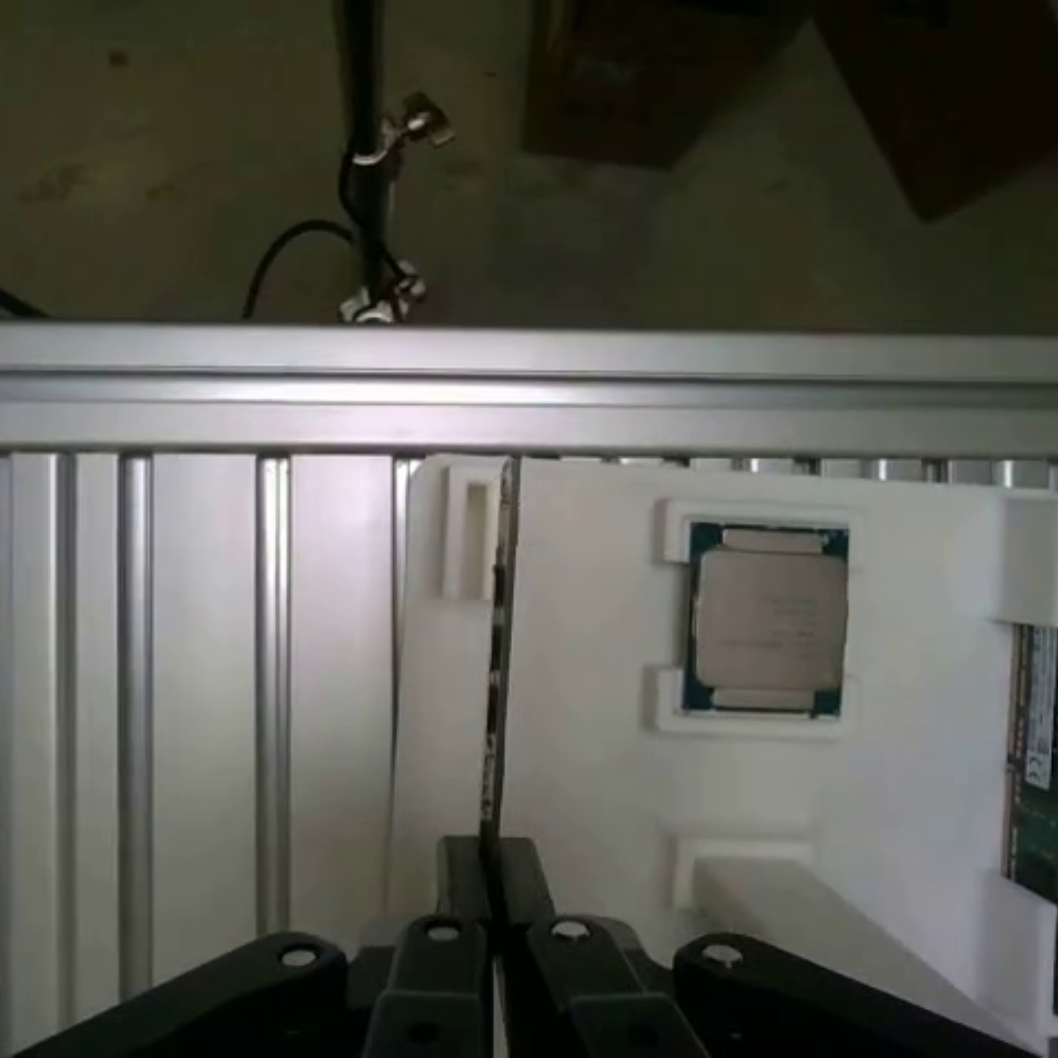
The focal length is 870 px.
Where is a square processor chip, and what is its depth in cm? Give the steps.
Position in the image: (765, 651)
Edges: (761, 710), (771, 527)
Apparent size = √((771 - 761)² + (710 - 527)²) = 183 px
Physical size ≈ 5.0 cm
Distance = focal length × physical size / apparent size = 870 × 5.0 / 183 = 23.8 cm
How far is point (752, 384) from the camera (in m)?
0.261
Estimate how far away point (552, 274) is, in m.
1.121
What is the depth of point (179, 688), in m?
0.250
